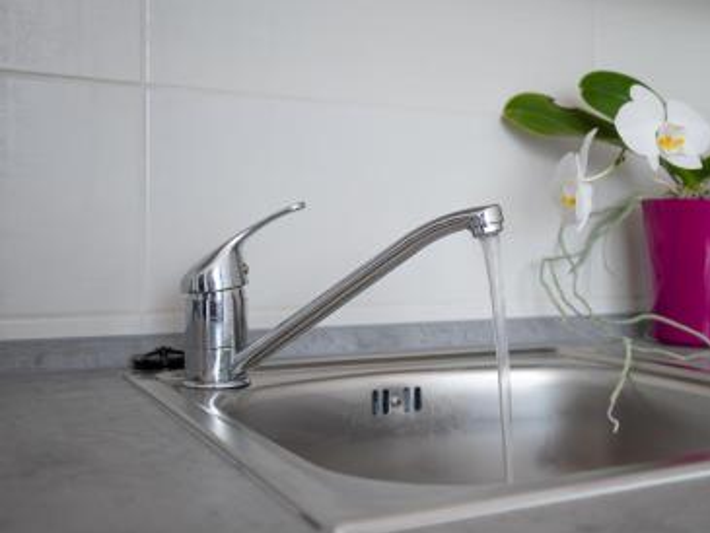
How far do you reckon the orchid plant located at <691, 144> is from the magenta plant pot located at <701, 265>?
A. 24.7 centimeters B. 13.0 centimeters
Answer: B. 13.0 centimeters
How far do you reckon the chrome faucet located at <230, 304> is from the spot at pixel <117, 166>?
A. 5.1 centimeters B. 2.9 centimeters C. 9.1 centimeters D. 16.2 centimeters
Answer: D. 16.2 centimeters
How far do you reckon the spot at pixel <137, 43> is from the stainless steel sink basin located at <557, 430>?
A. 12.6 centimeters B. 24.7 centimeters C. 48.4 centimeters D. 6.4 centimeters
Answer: C. 48.4 centimeters
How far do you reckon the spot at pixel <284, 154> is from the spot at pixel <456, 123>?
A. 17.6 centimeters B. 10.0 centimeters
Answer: A. 17.6 centimeters
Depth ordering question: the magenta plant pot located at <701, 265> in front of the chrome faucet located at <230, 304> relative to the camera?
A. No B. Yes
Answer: A. No
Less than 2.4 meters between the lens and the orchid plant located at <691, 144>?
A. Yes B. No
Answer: A. Yes
